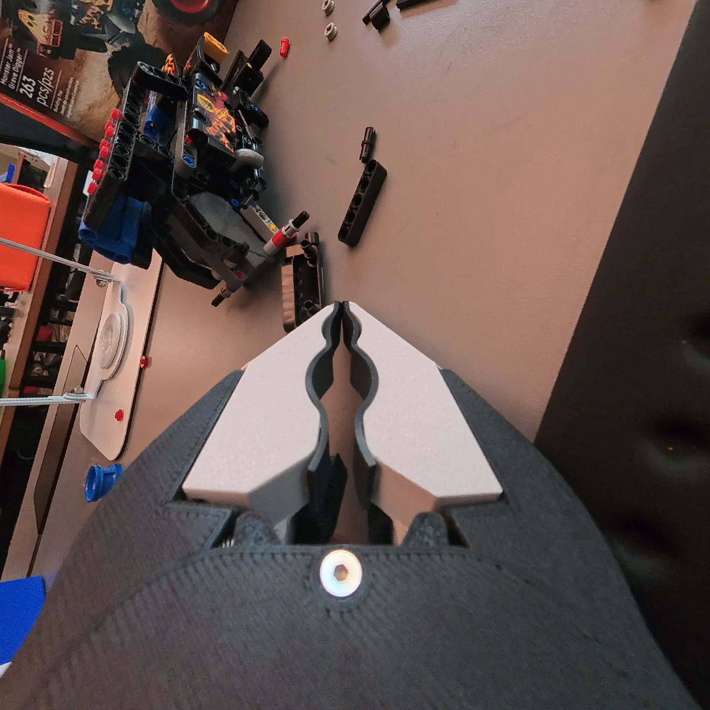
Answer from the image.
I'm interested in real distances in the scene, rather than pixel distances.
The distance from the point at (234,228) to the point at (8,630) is 48.1 centimeters.
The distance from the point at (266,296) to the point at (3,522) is 222.7 centimeters.
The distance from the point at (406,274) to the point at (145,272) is 31.4 centimeters.
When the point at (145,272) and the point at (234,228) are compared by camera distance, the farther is the point at (145,272).
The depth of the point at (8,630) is 33.9 centimeters.
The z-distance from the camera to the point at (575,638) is 4.6 centimeters.
